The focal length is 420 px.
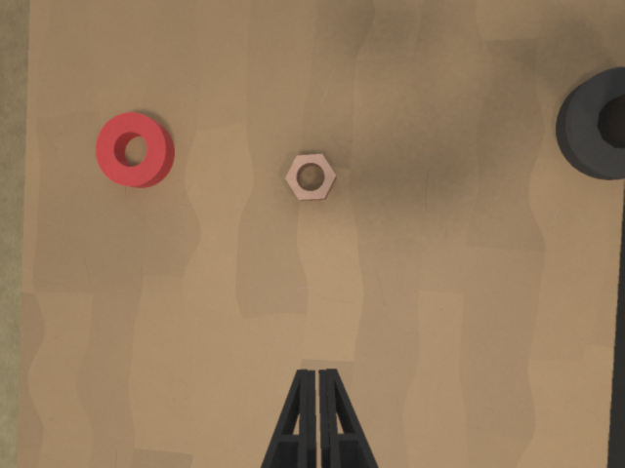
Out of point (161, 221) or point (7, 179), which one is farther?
point (7, 179)

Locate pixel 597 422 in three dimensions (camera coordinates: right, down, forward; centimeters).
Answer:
(24.6, 16.3, 36.0)

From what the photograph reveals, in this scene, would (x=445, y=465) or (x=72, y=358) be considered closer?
(x=445, y=465)

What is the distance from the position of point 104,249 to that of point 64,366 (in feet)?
0.405

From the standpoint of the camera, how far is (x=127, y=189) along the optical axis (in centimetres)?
40.1

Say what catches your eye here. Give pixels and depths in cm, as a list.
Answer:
- nut (297,172): 36.3 cm

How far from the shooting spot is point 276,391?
1.277ft

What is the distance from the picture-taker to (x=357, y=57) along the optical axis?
376 millimetres

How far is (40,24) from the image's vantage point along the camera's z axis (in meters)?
0.407

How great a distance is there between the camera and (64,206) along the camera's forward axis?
408mm

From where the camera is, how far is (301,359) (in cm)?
38.6

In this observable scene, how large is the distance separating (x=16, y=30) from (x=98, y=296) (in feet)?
4.651

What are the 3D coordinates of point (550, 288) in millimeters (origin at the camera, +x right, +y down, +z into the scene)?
(206, 47, 362)

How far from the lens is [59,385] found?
1.352 feet

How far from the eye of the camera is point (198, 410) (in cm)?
39.7

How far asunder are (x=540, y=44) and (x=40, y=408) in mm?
578

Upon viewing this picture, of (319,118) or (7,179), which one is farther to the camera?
(7,179)

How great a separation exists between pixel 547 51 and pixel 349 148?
18.8cm
